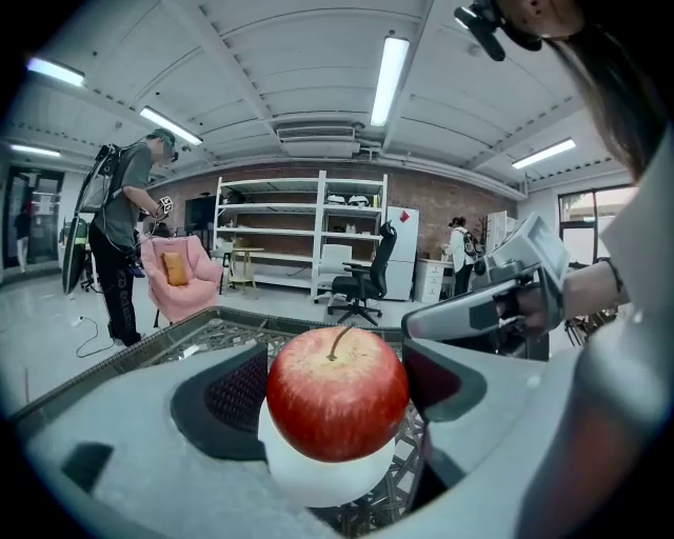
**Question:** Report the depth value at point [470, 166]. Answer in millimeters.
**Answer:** Approximately 2584 millimeters.

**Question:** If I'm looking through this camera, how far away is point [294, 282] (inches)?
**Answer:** I'd estimate 108.3 inches.

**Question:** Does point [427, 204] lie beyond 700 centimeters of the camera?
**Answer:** No

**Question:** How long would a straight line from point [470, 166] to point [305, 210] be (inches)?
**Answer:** Straight line: 146.6 inches.

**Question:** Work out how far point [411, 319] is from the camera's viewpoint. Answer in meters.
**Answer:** It's about 0.122 meters away.

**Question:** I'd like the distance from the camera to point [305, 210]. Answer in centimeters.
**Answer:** Around 277.7 centimeters.

